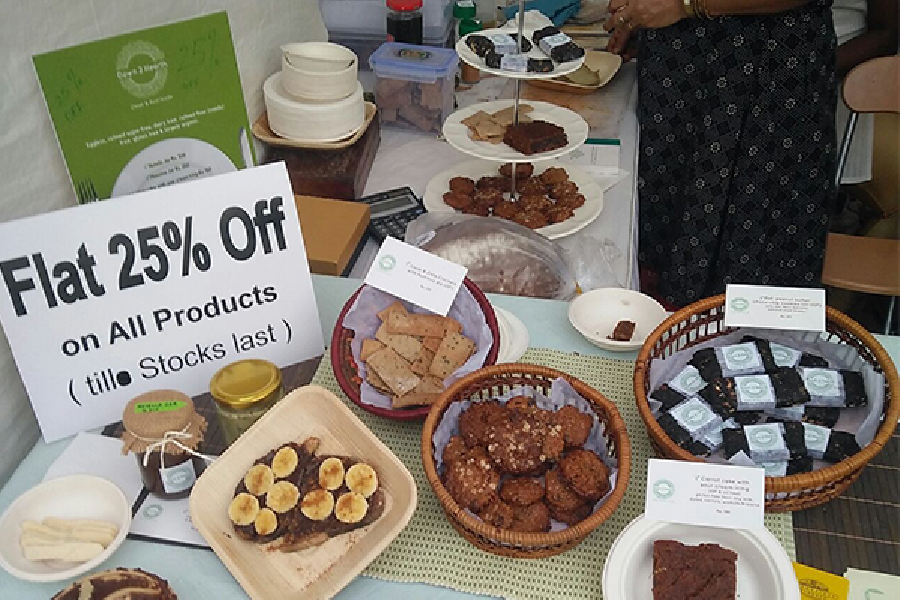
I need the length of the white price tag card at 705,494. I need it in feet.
Approximately 0.4 feet.
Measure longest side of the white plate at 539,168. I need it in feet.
Approximately 0.9 feet.
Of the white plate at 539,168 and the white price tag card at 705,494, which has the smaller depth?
The white price tag card.
